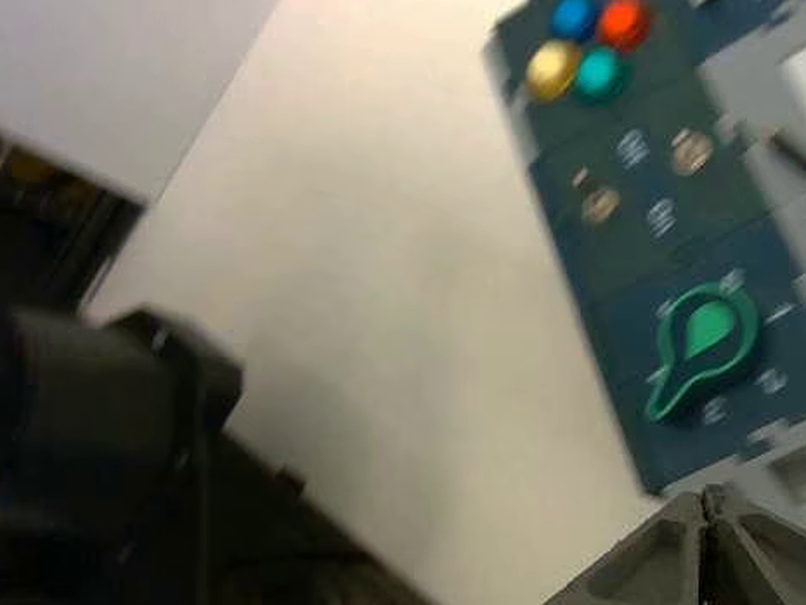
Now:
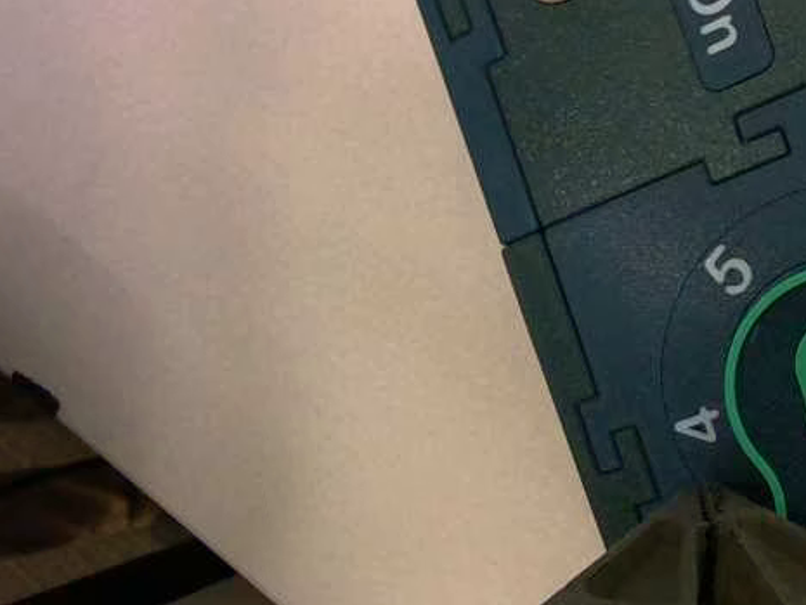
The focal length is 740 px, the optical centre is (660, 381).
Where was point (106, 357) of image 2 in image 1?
[342, 449]
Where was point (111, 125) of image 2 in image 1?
[367, 322]
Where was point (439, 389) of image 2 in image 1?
[538, 439]
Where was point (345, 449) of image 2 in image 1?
[481, 483]
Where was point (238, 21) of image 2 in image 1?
[444, 265]
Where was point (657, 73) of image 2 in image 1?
[640, 242]
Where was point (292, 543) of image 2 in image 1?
[442, 548]
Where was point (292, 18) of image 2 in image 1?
[472, 260]
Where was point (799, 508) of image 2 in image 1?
[700, 397]
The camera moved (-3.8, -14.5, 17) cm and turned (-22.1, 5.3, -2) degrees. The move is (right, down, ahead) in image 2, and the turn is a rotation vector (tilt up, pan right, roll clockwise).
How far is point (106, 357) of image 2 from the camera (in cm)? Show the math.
Match in image 1: (342, 449)
Lens distortion: small
With the camera's turn undone = (342, 449) rotated by (22.1, -5.3, 2) degrees = (243, 139)
Parallax in y = 139 - 357 = -218 px
Pixels from centre = 139 - 381 = -242 px
Depth = (focal length × move down - pixels from centre × move ahead) / parallax = (740 × (-14.5) - (-242) × 17) / (-218) = (-10730 - (-4114)) / (-218) = -6616 / (-218) = 30.3 cm
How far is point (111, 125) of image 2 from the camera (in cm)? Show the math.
Match in image 1: (367, 322)
Lens distortion: small
With the camera's turn undone = (367, 322) rotated by (22.1, -5.3, 2) degrees = (250, -15)
Parallax in y = -15 - 125 = -140 px
Pixels from centre = -15 - 381 = -396 px
Depth = (focal length × move down - pixels from centre × move ahead) / parallax = (740 × (-14.5) - (-396) × 17) / (-140) = (-10730 - (-6732)) / (-140) = -3998 / (-140) = 28.6 cm
